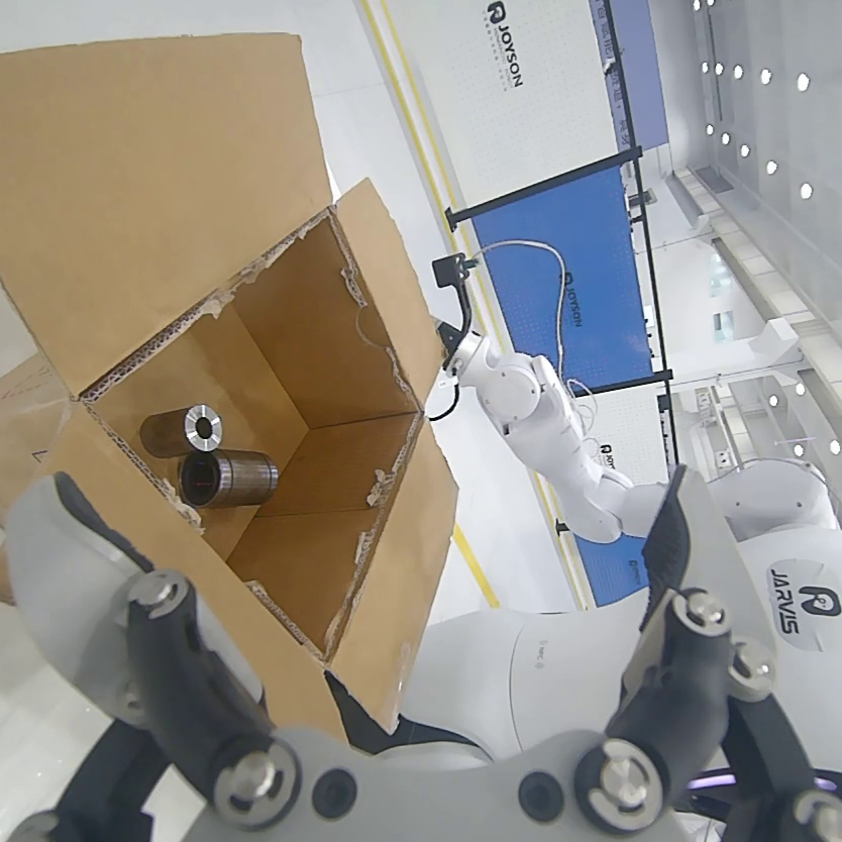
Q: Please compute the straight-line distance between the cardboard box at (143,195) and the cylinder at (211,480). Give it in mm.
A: approximately 247 mm
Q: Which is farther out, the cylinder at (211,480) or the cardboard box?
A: the cylinder
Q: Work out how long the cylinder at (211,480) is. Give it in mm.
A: approximately 83 mm
